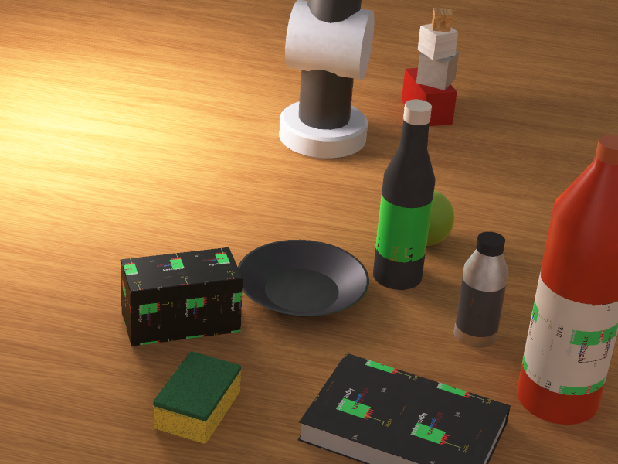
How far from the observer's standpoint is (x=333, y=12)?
1.638 meters

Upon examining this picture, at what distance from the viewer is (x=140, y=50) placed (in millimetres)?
1987

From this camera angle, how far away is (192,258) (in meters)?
1.362

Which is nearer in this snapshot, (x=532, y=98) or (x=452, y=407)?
(x=452, y=407)

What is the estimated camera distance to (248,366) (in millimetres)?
1328

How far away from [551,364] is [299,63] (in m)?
0.617

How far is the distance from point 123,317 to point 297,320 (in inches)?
7.72

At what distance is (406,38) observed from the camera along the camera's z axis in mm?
2096

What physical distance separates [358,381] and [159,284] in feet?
0.782

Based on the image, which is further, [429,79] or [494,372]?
[429,79]

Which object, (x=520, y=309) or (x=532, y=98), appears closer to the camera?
(x=520, y=309)

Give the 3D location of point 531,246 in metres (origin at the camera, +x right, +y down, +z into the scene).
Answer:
(0.284, 0.018, 1.566)

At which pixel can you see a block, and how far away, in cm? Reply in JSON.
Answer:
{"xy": [437, 42], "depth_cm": 177.2}

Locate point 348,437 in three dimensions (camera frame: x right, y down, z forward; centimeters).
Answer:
(3.8, 20.2, 120.6)

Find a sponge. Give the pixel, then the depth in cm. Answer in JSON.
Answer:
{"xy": [197, 397], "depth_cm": 122.5}

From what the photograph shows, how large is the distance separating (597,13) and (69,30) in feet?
3.121

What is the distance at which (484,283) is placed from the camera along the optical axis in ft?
4.375

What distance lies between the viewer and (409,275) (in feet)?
4.781

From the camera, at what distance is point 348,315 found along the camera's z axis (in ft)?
4.646
